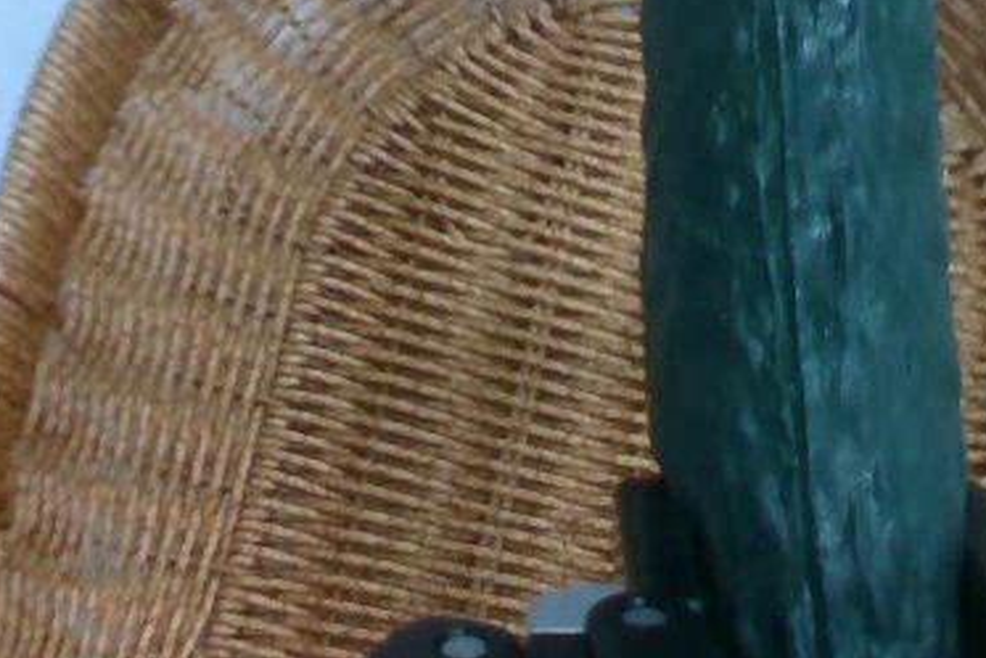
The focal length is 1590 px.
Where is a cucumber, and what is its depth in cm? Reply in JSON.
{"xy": [804, 360], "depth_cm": 14.9}
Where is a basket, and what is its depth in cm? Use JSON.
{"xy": [292, 387], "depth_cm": 37.6}
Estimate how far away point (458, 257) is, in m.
0.39
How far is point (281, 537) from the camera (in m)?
0.37
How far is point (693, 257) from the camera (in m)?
0.16
